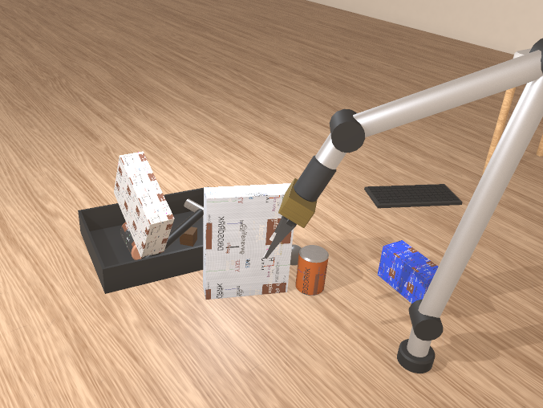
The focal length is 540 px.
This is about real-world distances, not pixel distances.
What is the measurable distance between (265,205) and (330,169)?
293 millimetres

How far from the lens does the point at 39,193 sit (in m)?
1.735

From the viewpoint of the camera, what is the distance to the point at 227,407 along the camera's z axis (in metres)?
1.068

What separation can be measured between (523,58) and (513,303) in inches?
29.84

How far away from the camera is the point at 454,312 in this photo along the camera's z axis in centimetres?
137.1

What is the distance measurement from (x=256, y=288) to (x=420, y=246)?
21.73 inches

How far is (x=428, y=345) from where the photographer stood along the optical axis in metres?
1.167

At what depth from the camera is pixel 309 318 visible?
1311 mm

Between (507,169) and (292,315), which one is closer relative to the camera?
(507,169)

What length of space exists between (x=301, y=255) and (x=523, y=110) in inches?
24.46

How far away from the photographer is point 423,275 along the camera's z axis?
133.6 cm

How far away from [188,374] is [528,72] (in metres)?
0.847

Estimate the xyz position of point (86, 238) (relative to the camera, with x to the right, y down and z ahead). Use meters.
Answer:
(-0.505, 0.095, 1.469)

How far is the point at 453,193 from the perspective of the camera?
6.250ft

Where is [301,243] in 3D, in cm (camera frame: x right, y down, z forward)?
(8.6, 11.6, 159.0)

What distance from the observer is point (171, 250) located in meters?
1.510

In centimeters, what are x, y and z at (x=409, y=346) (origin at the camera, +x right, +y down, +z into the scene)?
(29.7, 30.7, 118.4)

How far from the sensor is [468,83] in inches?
35.31

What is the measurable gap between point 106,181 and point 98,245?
15.32 inches
